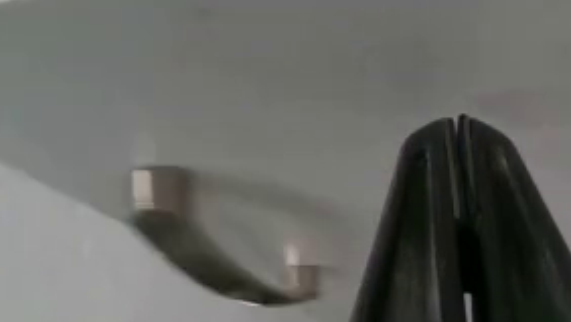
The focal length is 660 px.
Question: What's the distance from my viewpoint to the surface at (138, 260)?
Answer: roughly 43.0 in

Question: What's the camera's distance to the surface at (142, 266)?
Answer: roughly 42.8 in

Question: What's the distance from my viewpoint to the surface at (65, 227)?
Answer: roughly 45.9 in

